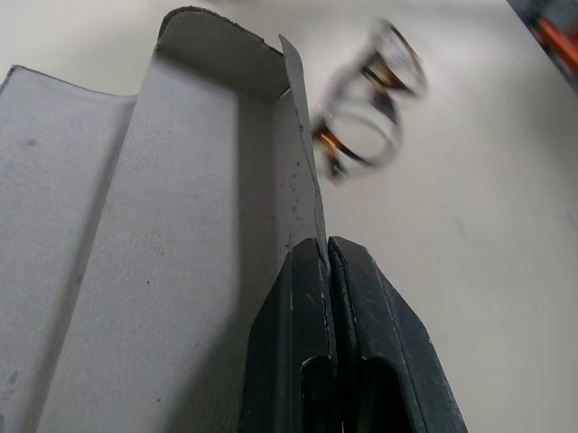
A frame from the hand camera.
> please estimate depth for the surface at (418, 49)
Use centimetres. Number only.
23.7
> How much distance separates the camera from the surface at (383, 133)? Use centimetres. Number only.
19.4
> depth of the surface at (138, 276)
Use centimetres. Number only.
9.4
> How far off is the surface at (124, 231) from the surface at (154, 312)? Use centimetres. Number only.
2.7
> what depth is the surface at (124, 231) at
Use centimetres. Number only.
10.2
> Looking at this photo, what's the depth of the surface at (154, 312)? Use centimetres. Number only.
9.0
> Camera distance of the surface at (34, 340)? Use centimetres. Number only.
8.0
